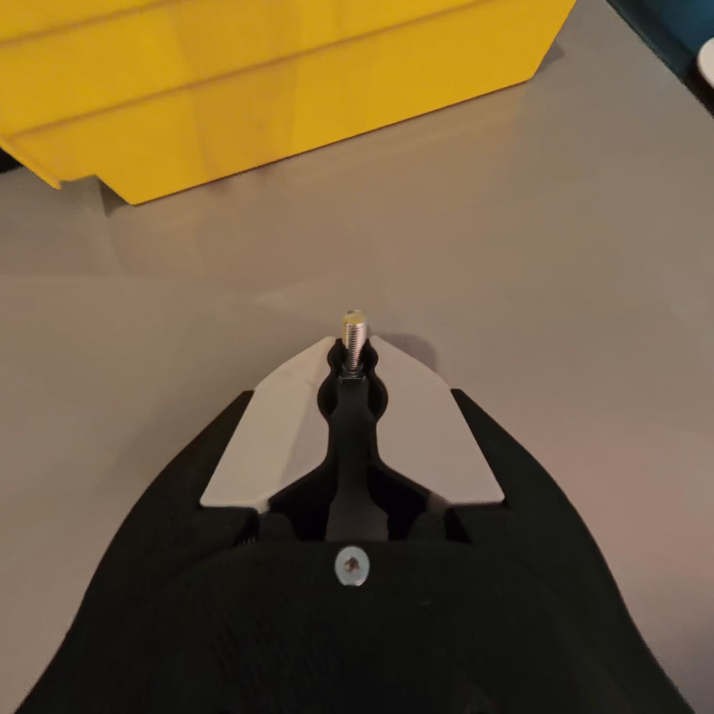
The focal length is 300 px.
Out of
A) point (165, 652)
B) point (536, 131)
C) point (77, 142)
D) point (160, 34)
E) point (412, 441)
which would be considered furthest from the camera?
point (536, 131)

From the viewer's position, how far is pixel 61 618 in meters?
0.120

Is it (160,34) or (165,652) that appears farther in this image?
(160,34)

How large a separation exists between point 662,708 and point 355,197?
0.200 meters

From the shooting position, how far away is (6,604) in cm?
12.2

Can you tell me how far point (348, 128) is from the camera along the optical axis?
179 mm

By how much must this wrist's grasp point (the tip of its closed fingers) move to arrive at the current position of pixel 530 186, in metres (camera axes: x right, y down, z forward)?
(0.104, -0.094, 0.032)

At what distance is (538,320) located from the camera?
155 millimetres

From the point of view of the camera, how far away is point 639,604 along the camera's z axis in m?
0.122

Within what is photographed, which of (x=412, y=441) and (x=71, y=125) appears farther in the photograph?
(x=71, y=125)

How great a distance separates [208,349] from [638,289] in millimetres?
227

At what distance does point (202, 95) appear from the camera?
0.440ft

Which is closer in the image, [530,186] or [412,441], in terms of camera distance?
[412,441]

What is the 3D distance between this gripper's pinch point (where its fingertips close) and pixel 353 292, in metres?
0.032

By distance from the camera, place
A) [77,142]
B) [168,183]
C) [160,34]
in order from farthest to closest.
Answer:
[168,183]
[77,142]
[160,34]

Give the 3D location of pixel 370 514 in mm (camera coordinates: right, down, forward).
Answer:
(6, 69, 131)

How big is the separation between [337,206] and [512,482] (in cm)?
16.4

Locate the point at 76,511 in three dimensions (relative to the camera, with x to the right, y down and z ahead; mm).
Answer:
(-123, 68, 131)

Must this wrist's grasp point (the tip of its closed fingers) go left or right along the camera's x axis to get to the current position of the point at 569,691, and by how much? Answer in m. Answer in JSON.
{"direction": "right", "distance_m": 0.029}

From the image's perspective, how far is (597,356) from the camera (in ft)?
0.492

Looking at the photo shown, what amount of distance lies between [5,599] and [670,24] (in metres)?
0.504

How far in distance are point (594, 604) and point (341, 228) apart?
17.3 centimetres

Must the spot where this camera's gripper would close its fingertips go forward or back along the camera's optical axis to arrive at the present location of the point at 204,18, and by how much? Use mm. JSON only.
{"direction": "back", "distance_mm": 34}

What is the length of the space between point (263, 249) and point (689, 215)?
0.243 m

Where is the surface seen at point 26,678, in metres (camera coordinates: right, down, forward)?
(-0.127, 0.123, 0.115)

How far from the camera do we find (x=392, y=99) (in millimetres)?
172

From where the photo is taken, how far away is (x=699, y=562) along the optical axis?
0.126 metres
